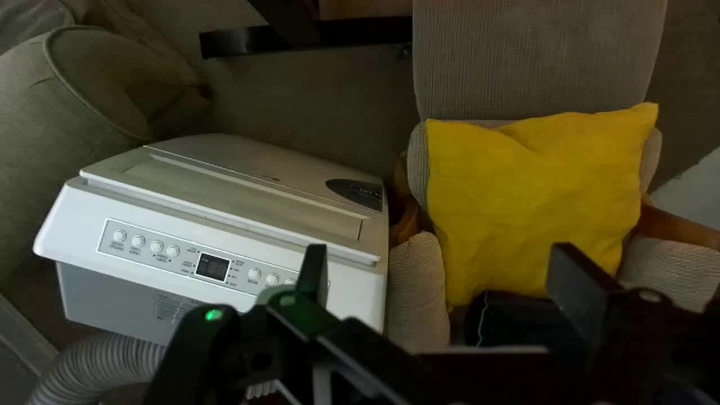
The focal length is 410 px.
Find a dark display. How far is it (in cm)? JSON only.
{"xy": [214, 265], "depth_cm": 56.4}
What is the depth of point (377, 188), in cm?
91.9
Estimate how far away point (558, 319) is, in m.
0.851
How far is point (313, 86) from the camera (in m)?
1.334
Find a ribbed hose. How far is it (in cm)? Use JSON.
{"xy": [111, 360], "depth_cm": 78.8}
